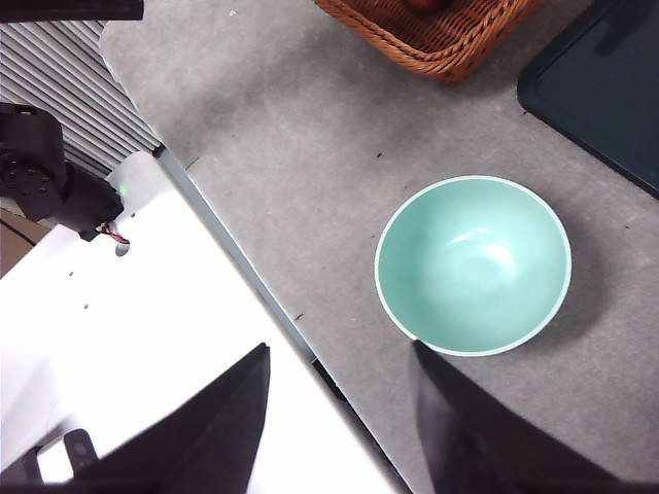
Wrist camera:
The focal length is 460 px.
The spot at pixel 175,201 and the spot at pixel 316,259: which is further from the camera? Answer in JSON.
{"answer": "spot at pixel 175,201"}
depth of the spot at pixel 481,155
[m] Answer in JSON.
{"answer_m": 0.376}
From this vantage point, how far off is the spot at pixel 208,56? [m] Answer in JSON.
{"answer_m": 0.550}
depth of the spot at pixel 83,227
[m] Answer in JSON.
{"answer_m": 0.494}
In this picture, how far from the camera is the spot at pixel 454,359? [m] Answer in JSON.
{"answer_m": 0.331}
